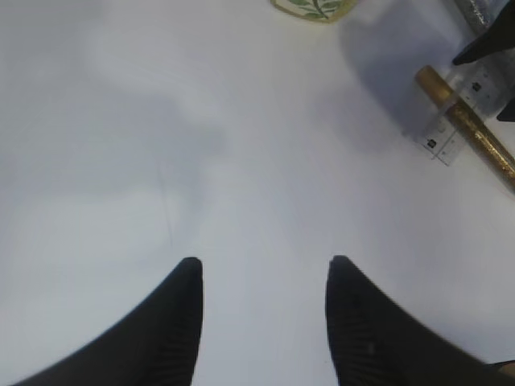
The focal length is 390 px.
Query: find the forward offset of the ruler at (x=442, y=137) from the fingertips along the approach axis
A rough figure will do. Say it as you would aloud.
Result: Seventeen centimetres
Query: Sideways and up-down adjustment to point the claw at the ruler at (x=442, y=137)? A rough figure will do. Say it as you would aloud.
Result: Twelve centimetres to the right, then zero centimetres up
